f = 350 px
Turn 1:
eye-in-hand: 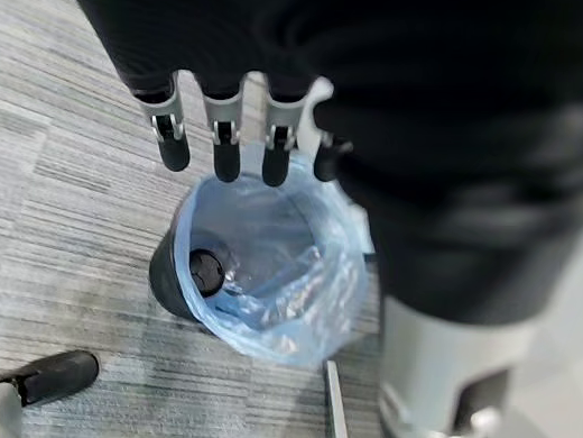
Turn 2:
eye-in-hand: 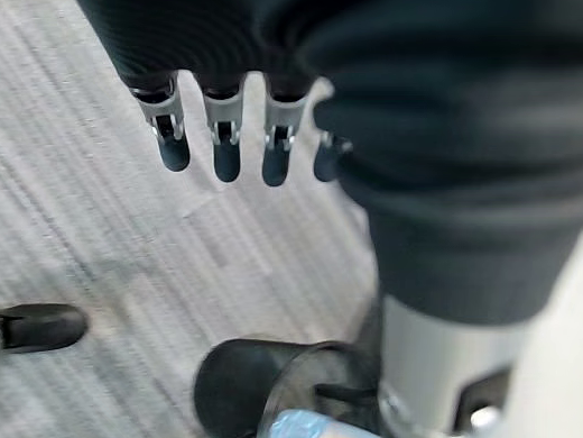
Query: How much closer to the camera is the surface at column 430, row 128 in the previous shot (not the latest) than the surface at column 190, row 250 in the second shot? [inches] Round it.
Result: 20
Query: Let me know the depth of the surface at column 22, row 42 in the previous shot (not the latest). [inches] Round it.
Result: 22
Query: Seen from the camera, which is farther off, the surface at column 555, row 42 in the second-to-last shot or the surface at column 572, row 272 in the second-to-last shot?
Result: surface at column 572, row 272 in the second-to-last shot
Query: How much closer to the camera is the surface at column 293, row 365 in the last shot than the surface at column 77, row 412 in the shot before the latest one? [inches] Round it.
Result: 3
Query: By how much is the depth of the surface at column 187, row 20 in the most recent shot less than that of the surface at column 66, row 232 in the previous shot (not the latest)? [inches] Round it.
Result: 18
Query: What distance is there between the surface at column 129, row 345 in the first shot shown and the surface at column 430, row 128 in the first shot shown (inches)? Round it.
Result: 24
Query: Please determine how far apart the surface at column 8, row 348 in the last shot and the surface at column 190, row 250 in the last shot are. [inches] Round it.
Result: 10
